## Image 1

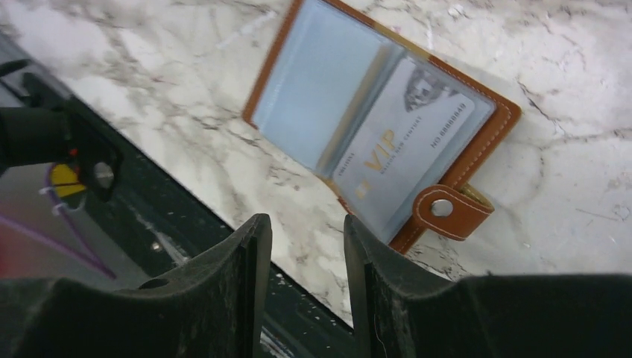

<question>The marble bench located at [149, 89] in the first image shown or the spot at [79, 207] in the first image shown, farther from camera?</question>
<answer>The spot at [79, 207] in the first image shown.</answer>
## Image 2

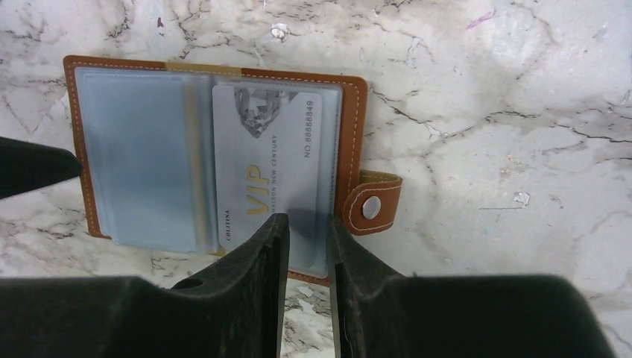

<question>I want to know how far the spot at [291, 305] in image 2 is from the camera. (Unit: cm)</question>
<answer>~18.7 cm.</answer>
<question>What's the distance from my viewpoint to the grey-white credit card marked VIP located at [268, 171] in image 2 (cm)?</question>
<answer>~15.2 cm.</answer>
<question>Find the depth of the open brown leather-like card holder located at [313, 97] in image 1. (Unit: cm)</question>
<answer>~20.8 cm.</answer>
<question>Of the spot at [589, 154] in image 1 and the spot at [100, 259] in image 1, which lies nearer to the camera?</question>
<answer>The spot at [589, 154] in image 1.</answer>
